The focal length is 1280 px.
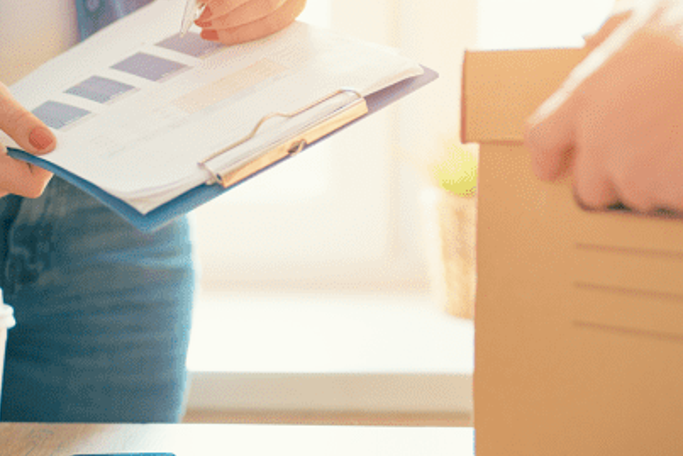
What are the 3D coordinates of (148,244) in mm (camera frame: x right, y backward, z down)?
(-182, -1207, 16)

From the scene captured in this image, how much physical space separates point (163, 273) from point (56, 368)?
0.13 metres

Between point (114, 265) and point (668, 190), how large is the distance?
66 cm

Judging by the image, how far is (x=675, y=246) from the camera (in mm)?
667

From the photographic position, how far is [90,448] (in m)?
0.91

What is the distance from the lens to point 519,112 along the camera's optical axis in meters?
0.75

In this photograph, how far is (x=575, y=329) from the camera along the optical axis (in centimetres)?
73

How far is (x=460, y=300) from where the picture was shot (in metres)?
2.05

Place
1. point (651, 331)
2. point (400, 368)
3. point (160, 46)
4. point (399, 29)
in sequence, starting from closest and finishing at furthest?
point (651, 331)
point (160, 46)
point (400, 368)
point (399, 29)

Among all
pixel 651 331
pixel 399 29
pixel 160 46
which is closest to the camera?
pixel 651 331

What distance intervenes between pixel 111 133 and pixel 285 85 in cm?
14

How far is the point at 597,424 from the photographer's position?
72 centimetres

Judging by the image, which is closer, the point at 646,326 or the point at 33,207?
the point at 646,326

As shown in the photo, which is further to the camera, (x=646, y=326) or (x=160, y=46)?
(x=160, y=46)

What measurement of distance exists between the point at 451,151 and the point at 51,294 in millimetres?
914

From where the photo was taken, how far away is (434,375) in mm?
1735

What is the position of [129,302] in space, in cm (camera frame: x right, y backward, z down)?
(-20, -119, 7)

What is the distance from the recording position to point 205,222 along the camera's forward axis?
2.24m

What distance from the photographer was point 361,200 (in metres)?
2.23

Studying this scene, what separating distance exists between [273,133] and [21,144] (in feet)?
0.60

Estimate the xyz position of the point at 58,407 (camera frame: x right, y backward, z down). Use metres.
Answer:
(-0.26, -1.16, 0.16)

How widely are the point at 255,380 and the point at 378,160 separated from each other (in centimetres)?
59

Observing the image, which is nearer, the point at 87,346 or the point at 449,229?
the point at 87,346
